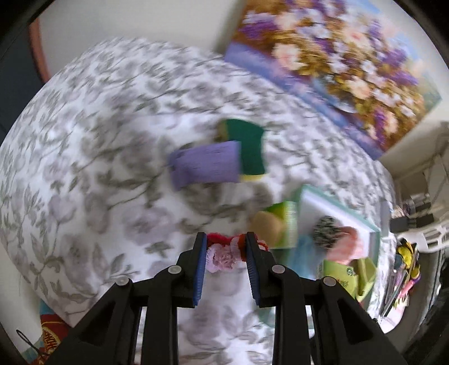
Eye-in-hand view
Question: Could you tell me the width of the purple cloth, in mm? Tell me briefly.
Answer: The true width of the purple cloth is 52 mm.

